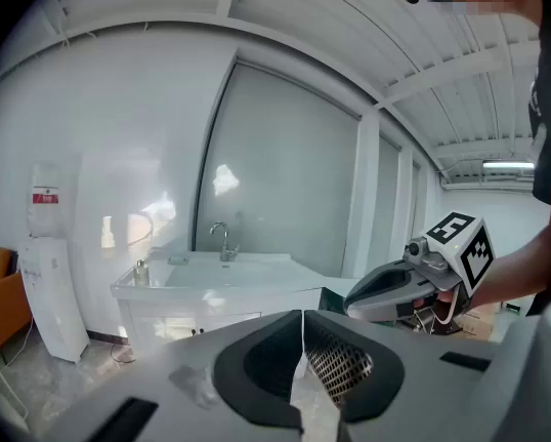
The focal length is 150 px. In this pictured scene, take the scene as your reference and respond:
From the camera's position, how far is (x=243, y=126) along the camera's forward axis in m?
1.207

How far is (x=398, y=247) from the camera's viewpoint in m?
1.857

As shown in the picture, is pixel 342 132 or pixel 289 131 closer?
pixel 289 131

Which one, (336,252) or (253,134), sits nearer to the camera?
(253,134)

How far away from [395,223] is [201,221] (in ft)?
8.258

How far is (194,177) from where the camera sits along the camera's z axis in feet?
3.211

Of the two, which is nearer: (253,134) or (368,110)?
(253,134)

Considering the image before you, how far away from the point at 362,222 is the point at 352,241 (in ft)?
0.793

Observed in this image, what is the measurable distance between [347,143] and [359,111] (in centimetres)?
51.4

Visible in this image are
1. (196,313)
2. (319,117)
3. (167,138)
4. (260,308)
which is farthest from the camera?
(319,117)

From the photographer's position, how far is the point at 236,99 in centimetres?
117.2

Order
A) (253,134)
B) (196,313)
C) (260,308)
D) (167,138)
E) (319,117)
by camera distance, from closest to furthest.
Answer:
1. (196,313)
2. (260,308)
3. (167,138)
4. (253,134)
5. (319,117)

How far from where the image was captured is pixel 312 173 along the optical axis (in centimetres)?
144.0

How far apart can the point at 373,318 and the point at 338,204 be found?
1559 mm

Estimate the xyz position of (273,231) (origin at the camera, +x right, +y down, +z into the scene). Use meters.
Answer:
(-0.014, 0.087, 1.321)

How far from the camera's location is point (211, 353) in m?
0.050

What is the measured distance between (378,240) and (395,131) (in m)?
1.607

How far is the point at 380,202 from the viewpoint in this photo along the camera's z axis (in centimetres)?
181.0

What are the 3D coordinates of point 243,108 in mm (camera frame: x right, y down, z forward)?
(-298, -966, 1195)

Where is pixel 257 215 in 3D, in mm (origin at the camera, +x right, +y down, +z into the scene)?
(-147, -43, 1272)

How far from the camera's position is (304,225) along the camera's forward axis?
1.423 metres

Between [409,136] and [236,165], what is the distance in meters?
2.608

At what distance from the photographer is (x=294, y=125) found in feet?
4.445
